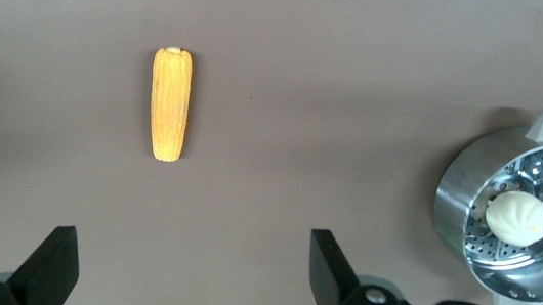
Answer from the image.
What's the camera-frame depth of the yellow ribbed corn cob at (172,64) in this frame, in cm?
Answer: Approx. 50.5cm
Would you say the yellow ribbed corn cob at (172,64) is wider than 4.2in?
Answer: No
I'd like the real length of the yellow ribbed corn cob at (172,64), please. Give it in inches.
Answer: Approx. 6.1in
